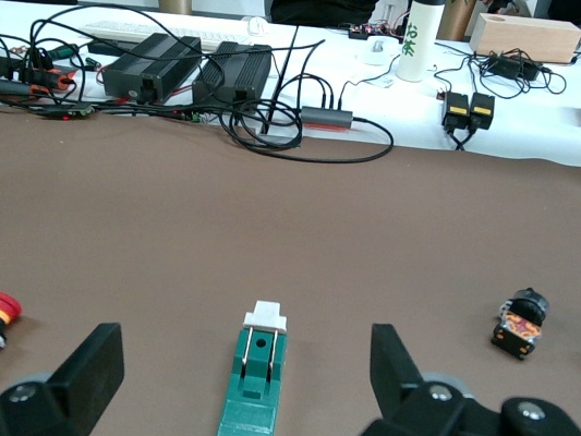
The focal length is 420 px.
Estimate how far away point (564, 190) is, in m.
0.660
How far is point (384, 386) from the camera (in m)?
0.131
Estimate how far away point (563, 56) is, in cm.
115.8
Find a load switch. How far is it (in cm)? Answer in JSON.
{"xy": [254, 385], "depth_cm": 34.5}
